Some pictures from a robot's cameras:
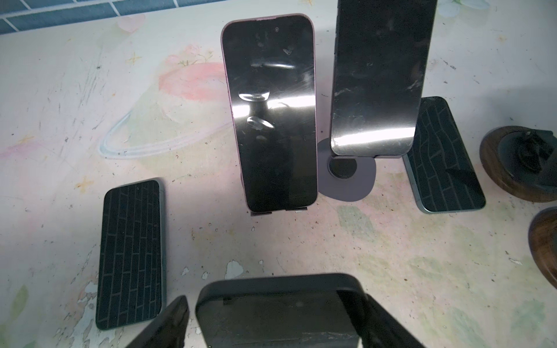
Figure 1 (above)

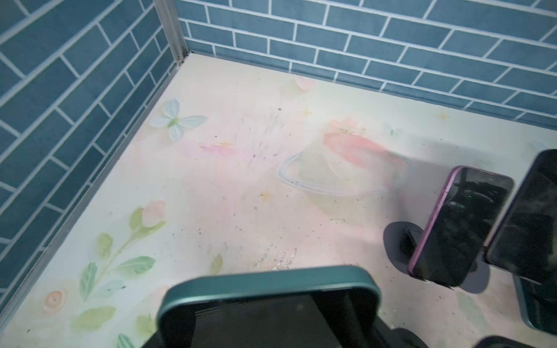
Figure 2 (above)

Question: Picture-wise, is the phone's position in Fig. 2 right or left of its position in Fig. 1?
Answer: right

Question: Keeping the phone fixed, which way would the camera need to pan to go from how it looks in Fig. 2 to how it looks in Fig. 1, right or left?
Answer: right

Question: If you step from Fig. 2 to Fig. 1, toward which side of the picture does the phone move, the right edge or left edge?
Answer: left edge

